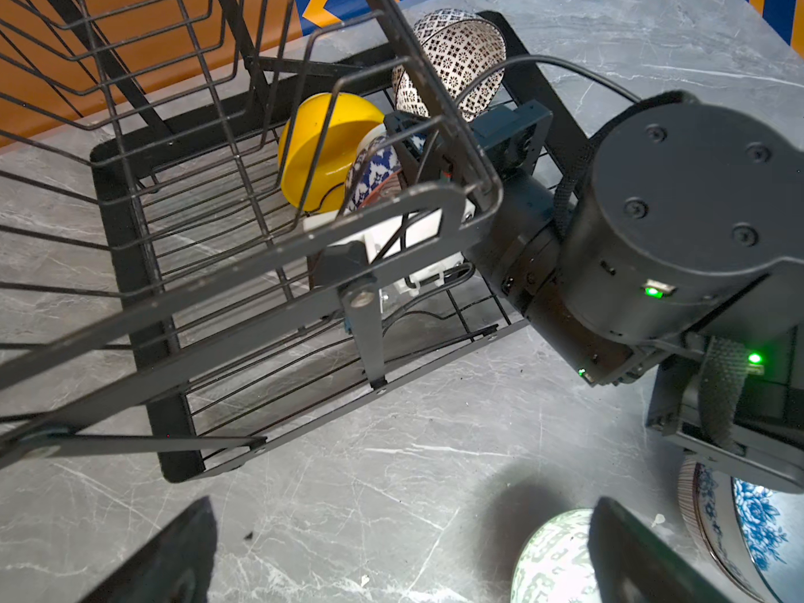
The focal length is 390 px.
To reach the black dish rack at pixel x=248, y=375 from the image centre, should the gripper move towards or away from the image's left edge?
1: away from
2: towards
2
If someone accidentally deleted half the image and the part of the black dish rack at pixel x=248, y=375 vanished, which half went, left or right?
1: right
2: left
2
